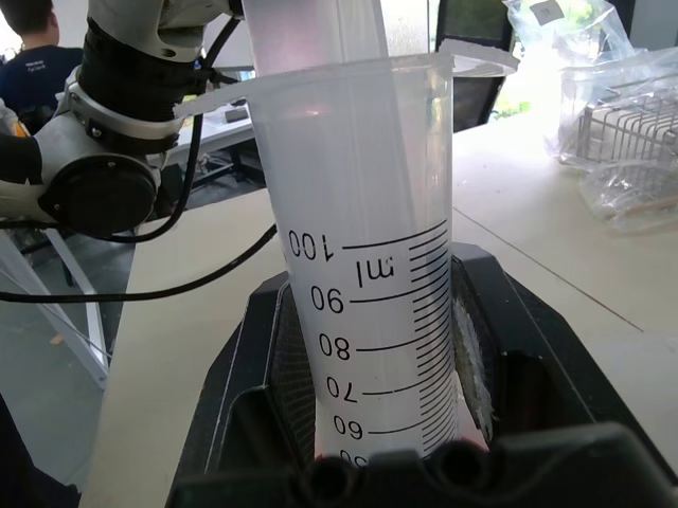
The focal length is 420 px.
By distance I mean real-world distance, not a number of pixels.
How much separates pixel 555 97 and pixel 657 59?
0.340 ft

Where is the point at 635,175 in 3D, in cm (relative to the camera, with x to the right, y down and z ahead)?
(28.7, -7.4, 39.2)

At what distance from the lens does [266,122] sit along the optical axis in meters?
0.067

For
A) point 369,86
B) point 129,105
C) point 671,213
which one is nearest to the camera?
point 369,86

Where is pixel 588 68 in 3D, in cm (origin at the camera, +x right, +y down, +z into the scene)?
(31.0, -22.5, 50.2)

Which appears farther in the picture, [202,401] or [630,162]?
[630,162]

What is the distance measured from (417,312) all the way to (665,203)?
419 millimetres

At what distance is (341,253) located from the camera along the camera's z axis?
0.225ft

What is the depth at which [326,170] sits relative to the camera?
0.065m

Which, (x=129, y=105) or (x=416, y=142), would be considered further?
(x=129, y=105)

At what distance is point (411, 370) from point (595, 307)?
0.320m

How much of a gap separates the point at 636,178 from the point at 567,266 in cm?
10.9

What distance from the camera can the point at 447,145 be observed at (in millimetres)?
71

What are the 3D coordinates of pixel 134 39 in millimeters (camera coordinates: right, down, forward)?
(-98, -105, 204)

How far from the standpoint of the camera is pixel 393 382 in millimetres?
78

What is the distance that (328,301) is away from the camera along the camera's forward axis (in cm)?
7.3

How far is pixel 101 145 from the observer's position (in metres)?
0.240

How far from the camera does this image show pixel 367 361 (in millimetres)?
76

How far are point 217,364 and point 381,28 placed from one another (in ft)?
0.194

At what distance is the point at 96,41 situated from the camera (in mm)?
208

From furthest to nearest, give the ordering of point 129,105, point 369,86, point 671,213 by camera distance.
point 671,213 > point 129,105 > point 369,86

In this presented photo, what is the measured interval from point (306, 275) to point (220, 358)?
2.0cm

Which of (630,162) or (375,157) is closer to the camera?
(375,157)
